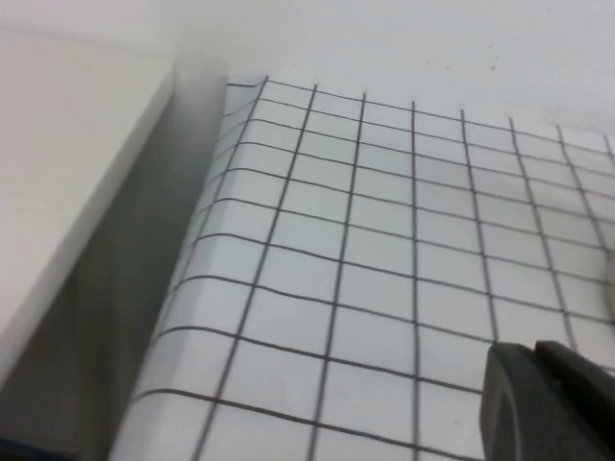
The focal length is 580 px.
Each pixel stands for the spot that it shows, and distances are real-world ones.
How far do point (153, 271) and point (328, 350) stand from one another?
17.44 inches

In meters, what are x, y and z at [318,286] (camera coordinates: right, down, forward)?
(0.009, 0.030, 0.364)

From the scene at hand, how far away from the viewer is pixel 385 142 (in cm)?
53.8

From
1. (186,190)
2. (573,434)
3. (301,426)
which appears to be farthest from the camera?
(186,190)

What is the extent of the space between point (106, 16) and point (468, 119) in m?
0.364

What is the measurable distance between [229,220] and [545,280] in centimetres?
23.4

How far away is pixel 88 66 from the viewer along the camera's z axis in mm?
524

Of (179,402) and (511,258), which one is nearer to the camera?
(179,402)

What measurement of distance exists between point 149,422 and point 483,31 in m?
0.451

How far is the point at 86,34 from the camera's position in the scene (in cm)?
55.1

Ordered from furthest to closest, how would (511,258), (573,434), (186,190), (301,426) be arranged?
(186,190) > (511,258) > (301,426) > (573,434)

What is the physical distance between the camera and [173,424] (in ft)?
0.909

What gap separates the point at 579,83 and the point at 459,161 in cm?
15.4

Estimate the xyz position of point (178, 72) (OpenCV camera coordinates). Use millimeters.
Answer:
(-124, -164, 574)

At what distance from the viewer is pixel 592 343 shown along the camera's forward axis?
0.384 meters

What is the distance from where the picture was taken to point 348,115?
0.557 m

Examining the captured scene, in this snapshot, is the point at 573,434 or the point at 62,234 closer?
the point at 573,434

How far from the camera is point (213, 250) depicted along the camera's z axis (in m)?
0.380

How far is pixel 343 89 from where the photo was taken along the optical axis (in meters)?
0.581

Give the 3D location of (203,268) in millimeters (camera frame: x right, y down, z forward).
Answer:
(-64, 19, 368)

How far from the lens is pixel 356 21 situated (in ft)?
1.769

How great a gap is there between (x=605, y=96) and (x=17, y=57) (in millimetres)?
548

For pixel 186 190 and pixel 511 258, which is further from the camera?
pixel 186 190
